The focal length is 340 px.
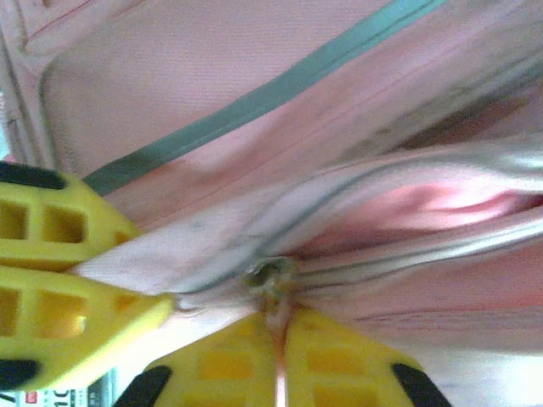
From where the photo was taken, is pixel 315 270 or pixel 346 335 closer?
pixel 346 335

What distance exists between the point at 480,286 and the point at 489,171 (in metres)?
0.036

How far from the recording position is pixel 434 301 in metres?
0.104

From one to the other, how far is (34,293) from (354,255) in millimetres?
86

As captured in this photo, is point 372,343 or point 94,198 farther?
point 94,198

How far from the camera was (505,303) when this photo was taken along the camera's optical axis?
0.098 meters

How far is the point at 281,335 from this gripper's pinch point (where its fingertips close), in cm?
1.8

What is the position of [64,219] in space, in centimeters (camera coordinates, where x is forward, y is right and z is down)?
(9.3, -5.8, 0.3)

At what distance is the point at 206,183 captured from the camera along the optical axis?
13.2cm

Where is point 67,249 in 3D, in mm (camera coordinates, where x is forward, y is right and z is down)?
(86, -53, 11)

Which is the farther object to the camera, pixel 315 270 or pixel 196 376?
pixel 315 270

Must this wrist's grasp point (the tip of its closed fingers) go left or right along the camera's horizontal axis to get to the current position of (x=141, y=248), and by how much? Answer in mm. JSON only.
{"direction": "left", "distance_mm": 36}

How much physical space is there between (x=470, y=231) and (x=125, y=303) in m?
0.102

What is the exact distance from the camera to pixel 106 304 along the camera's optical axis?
0.278 feet

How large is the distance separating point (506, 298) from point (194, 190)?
11.1cm

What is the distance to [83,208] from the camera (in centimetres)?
9.3

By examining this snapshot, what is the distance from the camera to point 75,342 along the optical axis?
3.08 inches

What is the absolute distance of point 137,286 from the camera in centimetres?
9.0

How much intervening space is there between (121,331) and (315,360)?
1.95 inches

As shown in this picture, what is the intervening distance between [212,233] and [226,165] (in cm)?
4.7

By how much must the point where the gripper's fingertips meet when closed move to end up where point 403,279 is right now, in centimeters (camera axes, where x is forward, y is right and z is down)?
(1.4, 4.0, -1.1)

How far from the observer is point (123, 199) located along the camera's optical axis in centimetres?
13.9

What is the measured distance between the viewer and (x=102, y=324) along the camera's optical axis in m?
0.083

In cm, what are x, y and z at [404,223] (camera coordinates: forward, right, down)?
(10.4, 4.1, 0.5)
